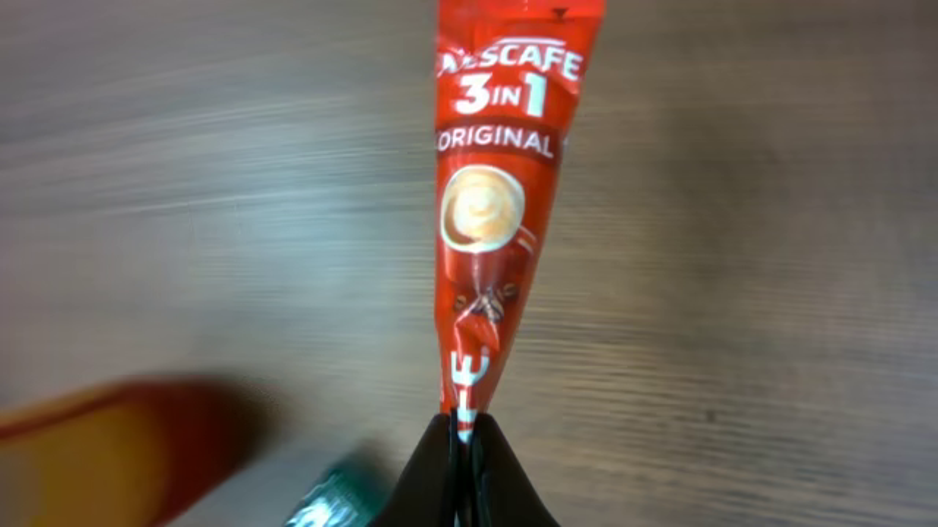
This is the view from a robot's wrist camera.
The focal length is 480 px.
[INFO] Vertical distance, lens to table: 17 centimetres
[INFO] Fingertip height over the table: 8 centimetres
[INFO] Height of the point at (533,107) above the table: 9 centimetres
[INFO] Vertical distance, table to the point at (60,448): 6 centimetres
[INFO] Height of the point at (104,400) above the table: 4 centimetres
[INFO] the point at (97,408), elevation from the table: 5 centimetres
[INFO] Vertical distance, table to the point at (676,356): 0 centimetres
